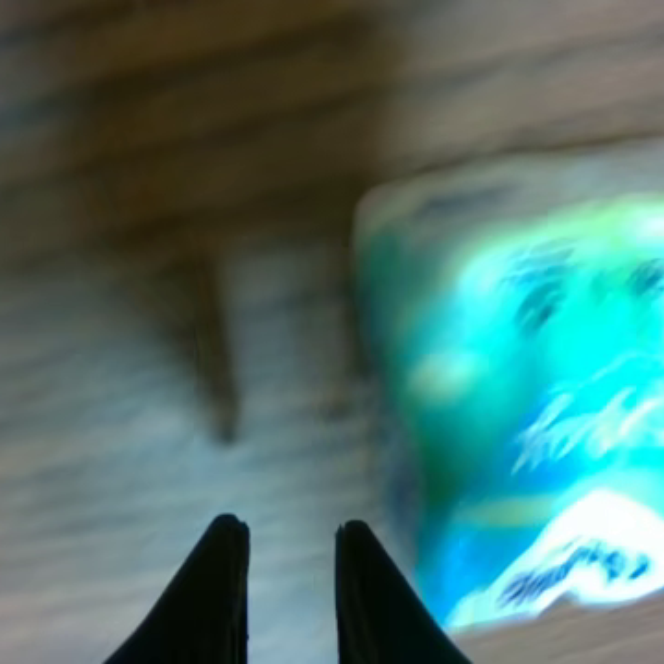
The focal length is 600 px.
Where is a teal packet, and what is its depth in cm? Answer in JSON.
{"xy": [576, 275], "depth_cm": 7.8}
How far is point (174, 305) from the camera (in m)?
0.093
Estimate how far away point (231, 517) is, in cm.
9.1
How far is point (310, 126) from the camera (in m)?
0.083
